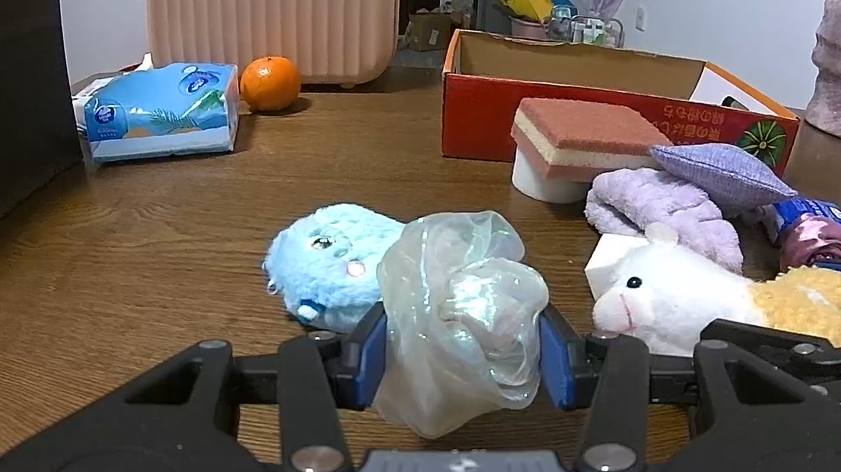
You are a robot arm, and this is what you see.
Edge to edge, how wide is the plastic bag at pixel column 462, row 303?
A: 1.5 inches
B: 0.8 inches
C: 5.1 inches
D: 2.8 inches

A

